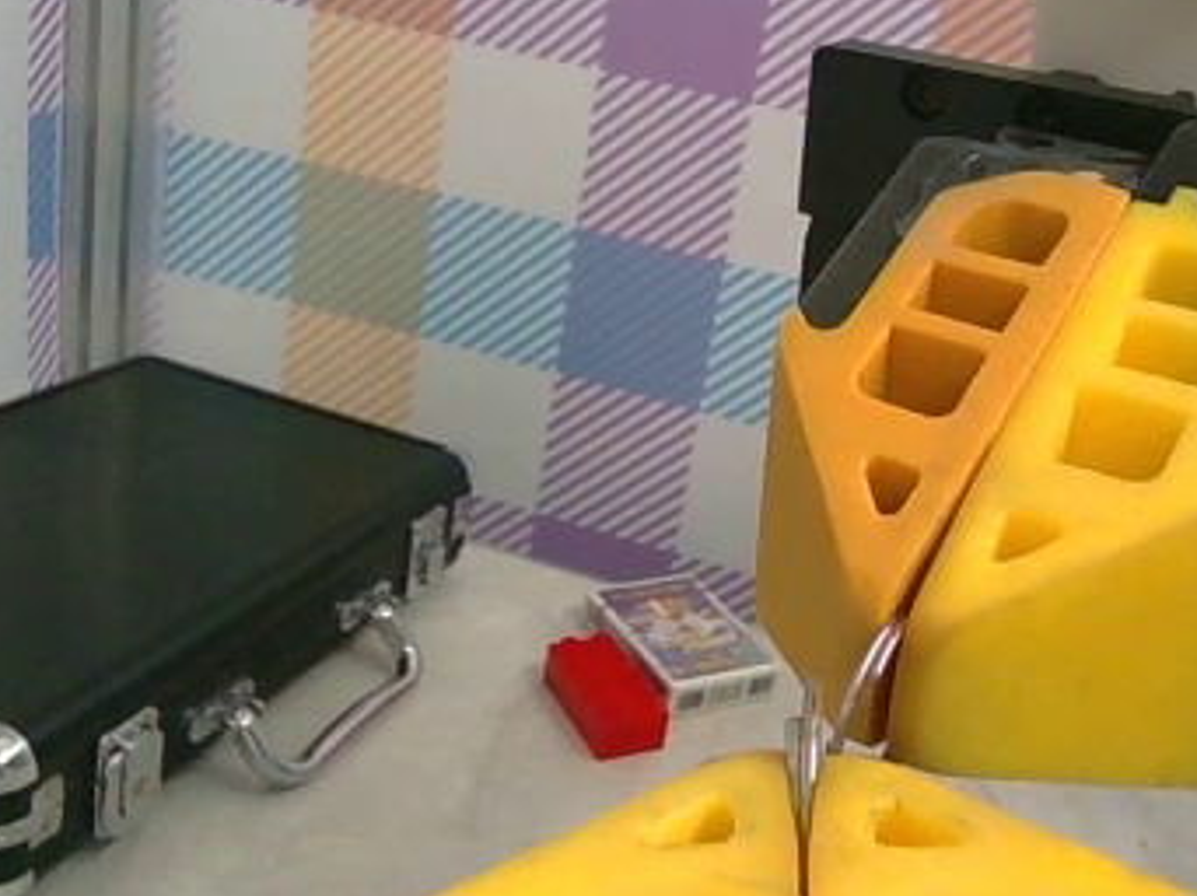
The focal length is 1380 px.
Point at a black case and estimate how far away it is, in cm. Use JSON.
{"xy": [8, 603], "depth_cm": 49.1}
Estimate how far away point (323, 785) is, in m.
0.53
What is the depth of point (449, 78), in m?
0.77
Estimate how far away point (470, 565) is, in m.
0.71
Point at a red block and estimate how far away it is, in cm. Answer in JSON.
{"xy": [621, 715], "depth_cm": 58.2}
